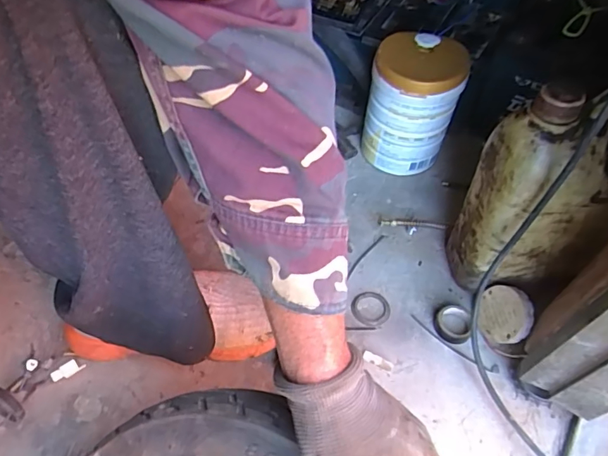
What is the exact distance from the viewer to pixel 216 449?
0.327 meters

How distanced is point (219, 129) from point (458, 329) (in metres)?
0.459

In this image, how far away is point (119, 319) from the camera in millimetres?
457

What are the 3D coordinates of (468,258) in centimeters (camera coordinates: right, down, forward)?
(20.2, 3.9, 59.8)

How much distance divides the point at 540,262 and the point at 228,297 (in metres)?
0.368

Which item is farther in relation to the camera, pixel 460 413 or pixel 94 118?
pixel 460 413

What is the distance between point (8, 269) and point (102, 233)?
16.56 inches

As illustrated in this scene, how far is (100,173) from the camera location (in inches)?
11.50

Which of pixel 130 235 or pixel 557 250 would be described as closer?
pixel 130 235

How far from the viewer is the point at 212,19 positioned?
229 mm

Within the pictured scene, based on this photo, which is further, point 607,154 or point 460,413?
point 460,413

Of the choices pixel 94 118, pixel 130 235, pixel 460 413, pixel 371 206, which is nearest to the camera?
pixel 94 118

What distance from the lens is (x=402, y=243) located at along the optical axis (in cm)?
68.7

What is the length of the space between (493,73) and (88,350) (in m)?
0.671

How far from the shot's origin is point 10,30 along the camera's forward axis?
0.694ft

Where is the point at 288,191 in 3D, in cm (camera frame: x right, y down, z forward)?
(-0.9, -2.0, 26.7)

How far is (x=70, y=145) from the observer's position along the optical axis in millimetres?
262

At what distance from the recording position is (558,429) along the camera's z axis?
0.532 m

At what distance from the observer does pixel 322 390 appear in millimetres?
276

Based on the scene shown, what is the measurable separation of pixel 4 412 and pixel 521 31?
82.5 cm

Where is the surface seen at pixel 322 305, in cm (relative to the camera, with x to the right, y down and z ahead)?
(1.1, 4.6, 28.0)

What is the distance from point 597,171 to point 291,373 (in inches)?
14.24

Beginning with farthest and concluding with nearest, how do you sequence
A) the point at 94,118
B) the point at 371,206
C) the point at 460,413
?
the point at 371,206
the point at 460,413
the point at 94,118
